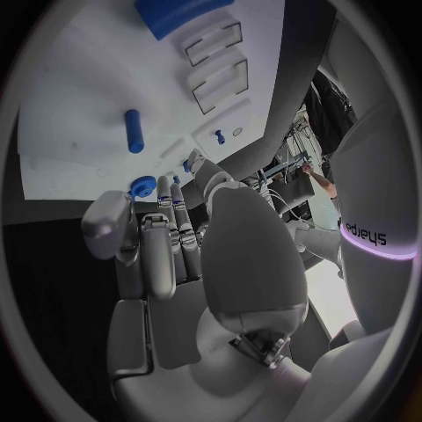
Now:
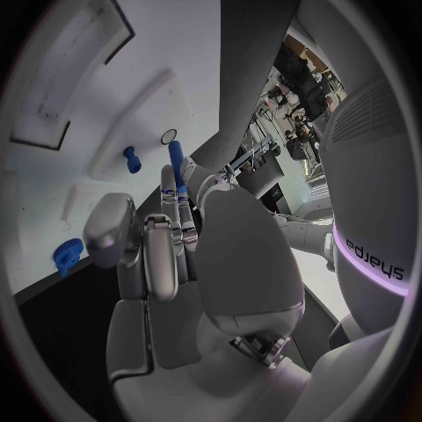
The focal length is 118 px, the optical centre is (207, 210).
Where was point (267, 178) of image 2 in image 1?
[298, 193]
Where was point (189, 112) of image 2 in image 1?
[250, 120]
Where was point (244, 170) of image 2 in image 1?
[276, 181]
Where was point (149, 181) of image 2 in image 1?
[213, 157]
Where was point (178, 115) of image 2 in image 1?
[245, 120]
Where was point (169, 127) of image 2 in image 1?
[238, 125]
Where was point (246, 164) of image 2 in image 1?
[279, 176]
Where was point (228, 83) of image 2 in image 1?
[273, 107]
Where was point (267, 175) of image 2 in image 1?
[298, 190]
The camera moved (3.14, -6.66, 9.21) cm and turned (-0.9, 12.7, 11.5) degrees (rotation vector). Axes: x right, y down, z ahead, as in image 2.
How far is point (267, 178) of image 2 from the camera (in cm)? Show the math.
Same point in image 1: (298, 193)
Lens distortion: too large to triangulate
Depth by eye ≈ 128.6 cm
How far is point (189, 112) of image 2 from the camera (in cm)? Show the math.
Same point in image 1: (250, 120)
Lens distortion: too large to triangulate
Depth by eye ≈ 12.8 cm
